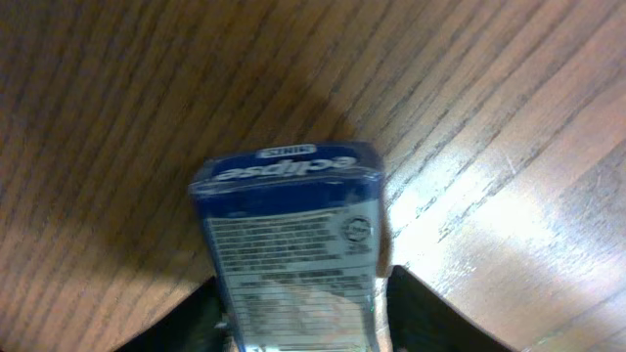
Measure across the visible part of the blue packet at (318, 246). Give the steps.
Actual size ≈ 3.7 cm
Edge pixels: (210, 247), (378, 246)
Size in the image = √((378 − 210)² + (247 − 246)²) = 168 px
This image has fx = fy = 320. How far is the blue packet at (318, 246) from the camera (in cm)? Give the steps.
Depth = focal length × actual size ÷ size in the image = 320 × 3.7 ÷ 168 = 7.0 cm
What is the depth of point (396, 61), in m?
0.075
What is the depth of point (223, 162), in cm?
7.5
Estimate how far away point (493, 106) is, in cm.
8.0
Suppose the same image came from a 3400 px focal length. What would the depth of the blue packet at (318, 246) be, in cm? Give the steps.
Depth = focal length × actual size ÷ size in the image = 3400 × 3.7 ÷ 168 = 74.9 cm
